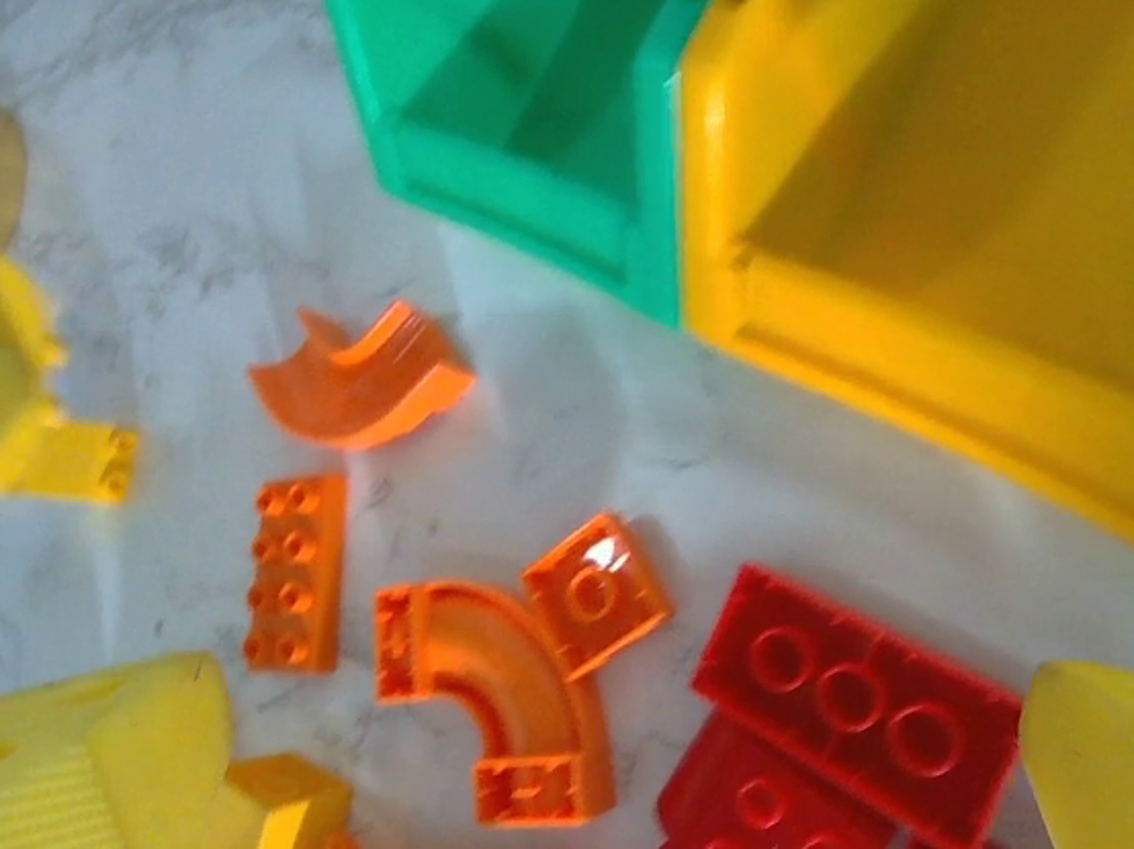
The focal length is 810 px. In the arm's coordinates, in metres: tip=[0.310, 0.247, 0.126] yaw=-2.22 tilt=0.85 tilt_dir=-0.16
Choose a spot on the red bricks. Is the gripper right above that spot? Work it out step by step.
Red bricks: at (846, 696)
Where the gripper would land: (830, 670)
Error right in the image ≈ 0.002 m
Error up in the image ≈ -0.005 m
Image right, in the arm's axes = (cos(yaw), sin(yaw)) = (cos(-2.22), sin(-2.22)) = (-0.605, -0.797)
Image up, in the arm's axes = (-sin(yaw), cos(yaw)) = (0.797, -0.605)
Move = error right × image right + error up × image up = 0.002 × (-0.605, -0.797) + (-0.005) × (0.797, -0.605) = (-0.005, 0.001) m
New position = tip + move = (0.310, 0.247) + (-0.005, 0.001) = (0.305, 0.248) m
Distance to move = √((-0.005)² + 0.001²) = 0.005 m
Lined up (within 0.02 m)? 0.005 < 0.02, so yes
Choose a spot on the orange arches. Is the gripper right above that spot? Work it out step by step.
Orange arches: at (490, 700)
Where the gripper would land: (830, 670)
Error right in the image ≈ -0.095 m
Error up in the image ≈ -0.011 m
Image right, in the arm's axes = (cos(yaw), sin(yaw)) = (cos(-2.22), sin(-2.22)) = (-0.605, -0.797)
Image up, in the arm's axes = (-sin(yaw), cos(yaw)) = (0.797, -0.605)
Move = error right × image right + error up × image up = -0.095 × (-0.605, -0.797) + (-0.011) × (0.797, -0.605) = (0.049, 0.082) m
New position = tip + move = (0.310, 0.247) + (0.049, 0.082) = (0.359, 0.329) m
Distance to move = √(0.049² + 0.082²) = 0.096 m
Lined up (within 0.02 m)? 0.096 ≥ 0.02, so no
